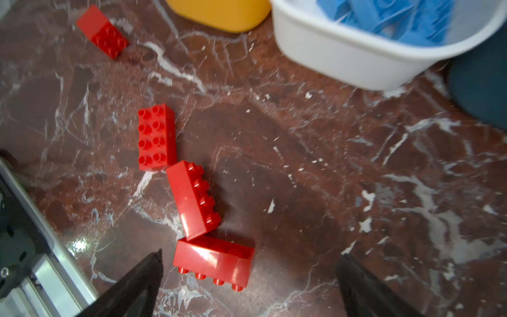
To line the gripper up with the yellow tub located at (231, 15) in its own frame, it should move 0.5 inches left and 5.1 inches up.
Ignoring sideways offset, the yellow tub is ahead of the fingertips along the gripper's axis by 6.5 inches.
